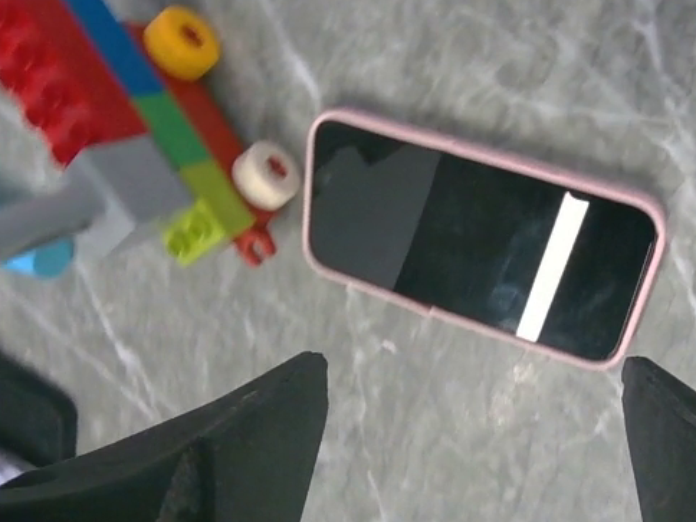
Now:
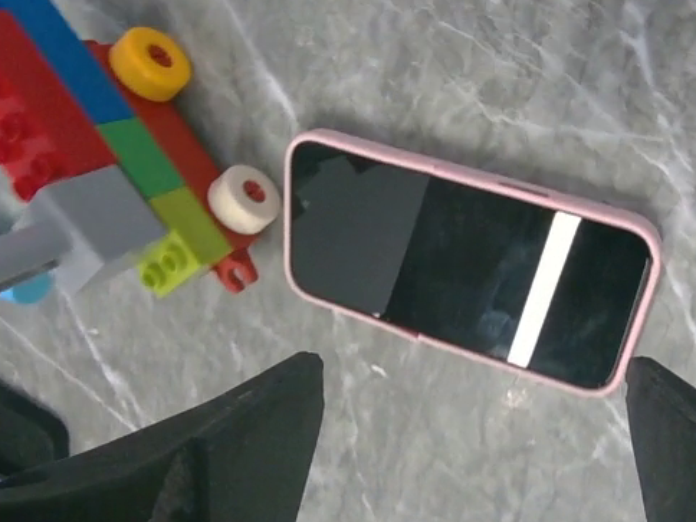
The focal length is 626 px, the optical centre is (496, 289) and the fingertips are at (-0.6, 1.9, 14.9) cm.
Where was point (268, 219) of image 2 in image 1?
[289, 194]
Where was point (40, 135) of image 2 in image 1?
[80, 103]
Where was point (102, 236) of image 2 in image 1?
[136, 199]
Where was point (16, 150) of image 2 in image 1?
[56, 116]
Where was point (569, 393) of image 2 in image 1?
[575, 367]
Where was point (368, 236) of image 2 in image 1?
[385, 212]
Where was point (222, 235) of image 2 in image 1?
[245, 208]
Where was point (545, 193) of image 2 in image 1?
[557, 171]
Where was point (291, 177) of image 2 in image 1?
[313, 153]
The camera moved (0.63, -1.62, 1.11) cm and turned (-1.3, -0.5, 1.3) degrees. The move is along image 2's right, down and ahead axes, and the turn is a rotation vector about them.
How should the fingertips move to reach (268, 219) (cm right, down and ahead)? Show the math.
Same point in image 1: (289, 194)
Lens distortion: small
Without the rotation = (289, 194) rotated by (1.3, 0.5, -1.3) degrees = (292, 184)
Shift in y = 184 - 219 = -35 px
Pixels from centre = 184 - 289 = -105 px
Depth = (focal length * move down - pixels from centre * move ahead) / shift = (626 * (-1.62) - (-105) * 1.11) / (-35) = (-1014.12 - (-116.55)) / (-35) = -897.57 / (-35) = 25.6 cm
Right of the camera = (x - centre x) * depth / focal length = (268 - 496) * 25.6 / 626 = -9.3 cm
Down from the camera = (y - centre y) * depth / focal length = (219 - 289) * 25.6 / 626 = -2.9 cm
From the fingertips = (right, down, depth) - fingertips = (-9.3, -2.9, 25.6) - (-0.6, 1.9, 14.9) = (-8.7, -4.8, 10.7) cm
Between the fingers? no
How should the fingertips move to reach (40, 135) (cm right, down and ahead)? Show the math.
Same point in image 1: (80, 103)
Lens distortion: small
Without the rotation = (80, 103) rotated by (1.3, 0.5, -1.3) degrees = (81, 98)
Shift in x = 81 - 40 = 41 px
Pixels from centre = 81 - 496 = -415 px
Depth = (focal length * move right - pixels from centre * move ahead) / shift = (626 * 0.63 - (-415) * 1.11) / 41 = (394.38 - (-460.65)) / 41 = 855.03 / 41 = 20.9 cm
Right of the camera ~ -15.4 cm
Down from the camera ~ -5.2 cm
From the fingertips = (right, down, depth) - fingertips = (-15.4, -5.2, 20.9) - (-0.6, 1.9, 14.9) = (-14.8, -7.1, 6.0) cm
Between the fingers? no
